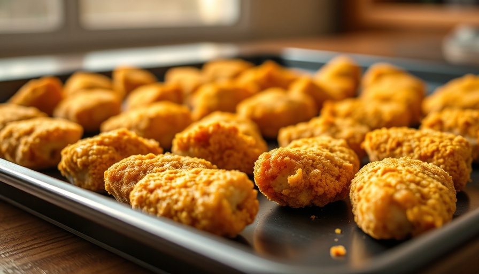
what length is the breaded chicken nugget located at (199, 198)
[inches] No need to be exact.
Probably 2 in.
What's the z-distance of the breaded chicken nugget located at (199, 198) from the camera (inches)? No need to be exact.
It's 13 in away.
